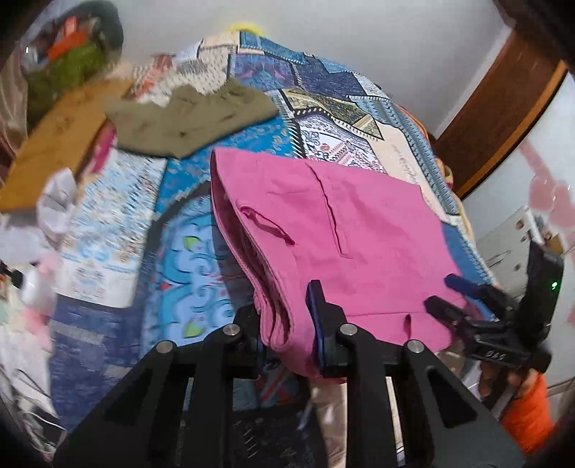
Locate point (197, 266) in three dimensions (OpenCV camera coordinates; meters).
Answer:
(-0.075, 0.028, 0.169)

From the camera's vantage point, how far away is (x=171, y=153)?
1.071 ft

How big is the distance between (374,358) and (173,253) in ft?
0.579

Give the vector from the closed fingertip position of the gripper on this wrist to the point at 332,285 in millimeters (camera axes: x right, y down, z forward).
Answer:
(32, 4, 24)

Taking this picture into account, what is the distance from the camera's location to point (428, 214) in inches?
12.13

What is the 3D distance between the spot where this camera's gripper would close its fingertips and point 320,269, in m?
0.037

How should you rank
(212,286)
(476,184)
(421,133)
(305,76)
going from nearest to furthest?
(212,286), (421,133), (305,76), (476,184)

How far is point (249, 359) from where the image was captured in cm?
6.9

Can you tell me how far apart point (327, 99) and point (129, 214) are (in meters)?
0.444

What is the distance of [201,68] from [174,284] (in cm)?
61.3

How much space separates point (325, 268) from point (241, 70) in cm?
63.6

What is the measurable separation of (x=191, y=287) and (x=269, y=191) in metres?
0.098

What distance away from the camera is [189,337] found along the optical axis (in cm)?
13.3

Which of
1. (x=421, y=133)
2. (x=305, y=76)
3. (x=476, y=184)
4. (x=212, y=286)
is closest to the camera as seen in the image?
(x=212, y=286)

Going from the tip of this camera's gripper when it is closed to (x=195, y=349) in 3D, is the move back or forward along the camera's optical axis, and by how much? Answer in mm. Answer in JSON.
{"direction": "back", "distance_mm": 60}

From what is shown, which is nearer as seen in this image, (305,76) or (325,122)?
(325,122)

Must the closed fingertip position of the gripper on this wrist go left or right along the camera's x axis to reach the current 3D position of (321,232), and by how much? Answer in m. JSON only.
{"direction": "right", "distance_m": 0.027}

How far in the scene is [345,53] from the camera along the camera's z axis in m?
1.199

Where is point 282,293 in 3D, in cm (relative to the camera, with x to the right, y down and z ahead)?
(-0.3, 2.8, 9.8)

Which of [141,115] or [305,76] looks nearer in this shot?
[141,115]

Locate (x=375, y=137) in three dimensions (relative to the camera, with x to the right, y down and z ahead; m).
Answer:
(0.195, -0.215, 0.441)

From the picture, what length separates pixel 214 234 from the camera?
18.7 centimetres

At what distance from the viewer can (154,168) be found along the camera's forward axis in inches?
11.90

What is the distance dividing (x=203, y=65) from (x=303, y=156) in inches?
19.82

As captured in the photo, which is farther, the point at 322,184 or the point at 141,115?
the point at 141,115

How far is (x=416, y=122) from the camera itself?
540 mm

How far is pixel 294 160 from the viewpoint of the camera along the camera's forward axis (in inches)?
8.55
